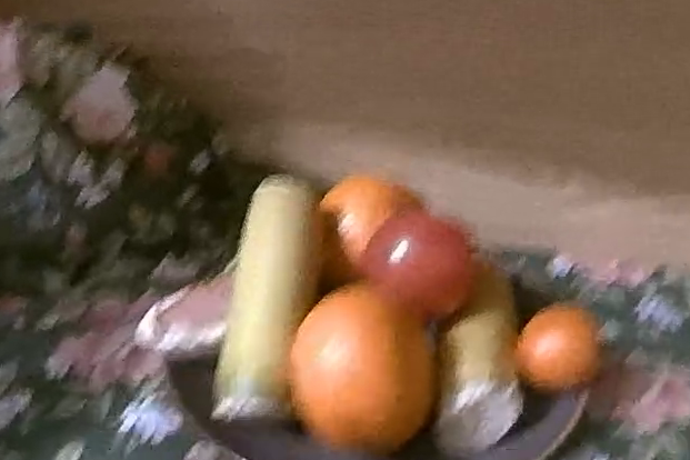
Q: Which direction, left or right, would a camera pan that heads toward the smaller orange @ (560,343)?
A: right
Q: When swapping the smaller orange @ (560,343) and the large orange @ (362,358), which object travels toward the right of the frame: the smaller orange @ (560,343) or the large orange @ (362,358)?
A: the large orange
